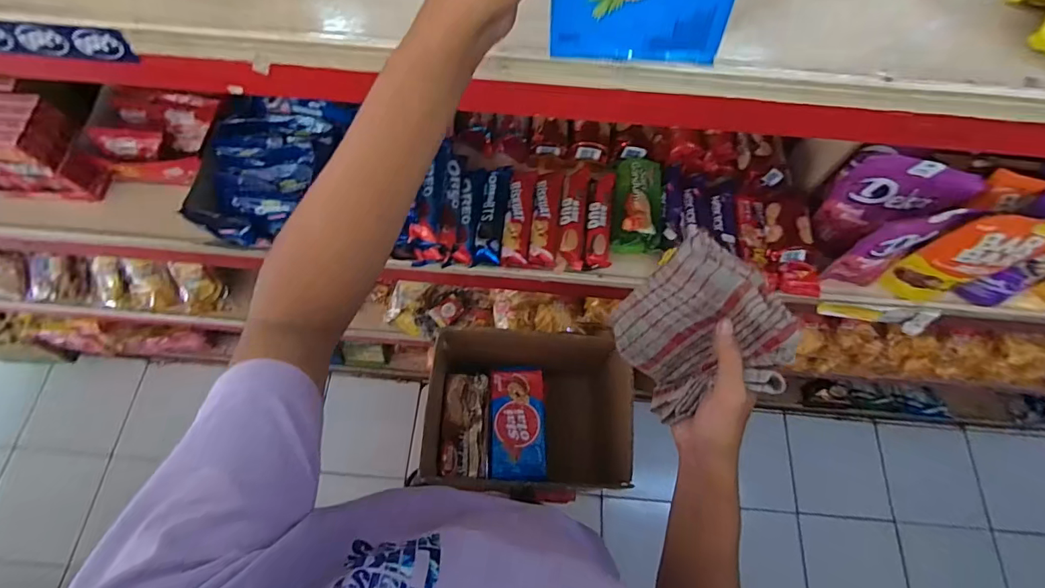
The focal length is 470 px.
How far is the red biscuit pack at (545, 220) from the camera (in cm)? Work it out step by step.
Opposite edges: (550, 171), (541, 268)
True span: about 15.7 cm
Span in pixels = sqrt((550 - 541)^2 + (268 - 171)^2) = 97 px
Depth = focal length * true span / span in pixels = 470 * 15.7 / 97 = 76.1 cm
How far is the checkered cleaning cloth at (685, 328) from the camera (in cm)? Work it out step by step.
Opposite edges: (653, 271), (782, 392)
True span: about 14.8 cm
Span in pixels = sqrt((782 - 653)^2 + (392 - 271)^2) = 177 px
Depth = focal length * true span / span in pixels = 470 * 14.8 / 177 = 39.3 cm
